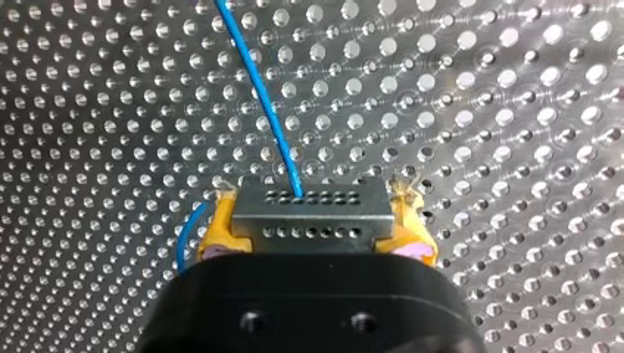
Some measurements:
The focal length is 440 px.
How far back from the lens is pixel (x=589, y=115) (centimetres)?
22.0 centimetres

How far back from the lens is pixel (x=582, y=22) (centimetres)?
20.7 centimetres

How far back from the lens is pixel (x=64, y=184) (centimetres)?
35.0 centimetres

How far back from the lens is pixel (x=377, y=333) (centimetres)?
7.1 centimetres

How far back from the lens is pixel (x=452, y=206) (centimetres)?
25.8 centimetres

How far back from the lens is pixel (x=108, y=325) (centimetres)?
39.7 centimetres

